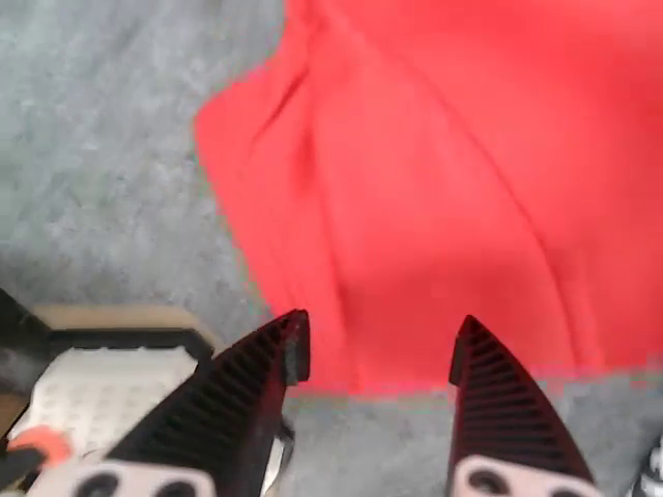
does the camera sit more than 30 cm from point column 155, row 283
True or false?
False
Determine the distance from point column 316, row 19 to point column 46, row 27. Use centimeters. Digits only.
7.2
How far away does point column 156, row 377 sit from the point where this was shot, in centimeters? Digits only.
16.7
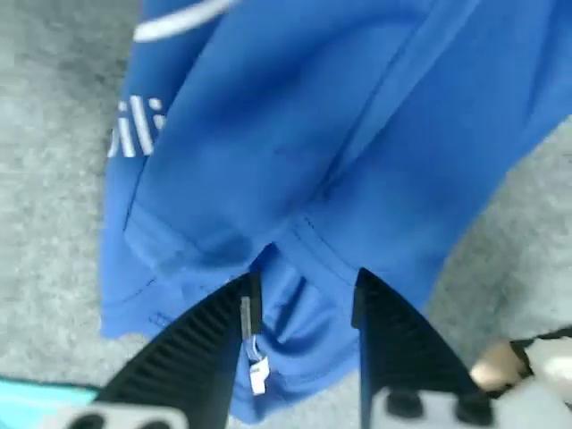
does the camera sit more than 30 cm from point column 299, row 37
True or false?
False
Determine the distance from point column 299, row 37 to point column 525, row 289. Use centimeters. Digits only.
17.5
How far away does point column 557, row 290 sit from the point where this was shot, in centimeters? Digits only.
21.4
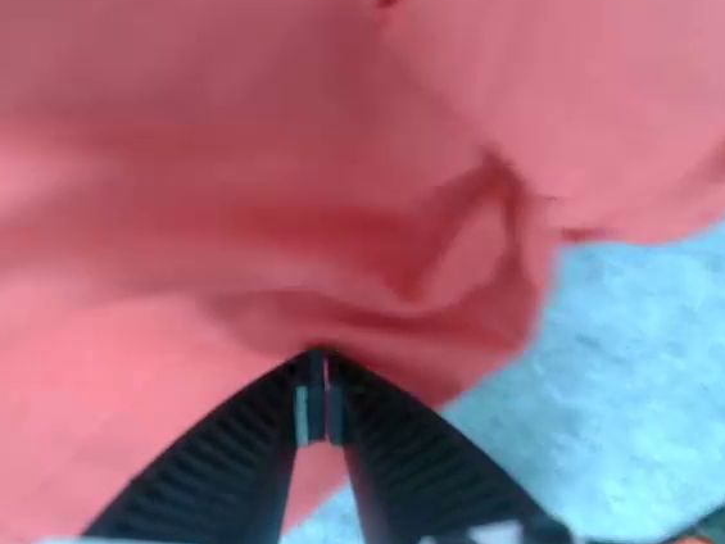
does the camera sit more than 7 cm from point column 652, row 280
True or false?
True
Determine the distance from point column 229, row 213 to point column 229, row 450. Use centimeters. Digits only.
4.7
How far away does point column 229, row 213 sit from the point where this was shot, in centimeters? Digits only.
11.9
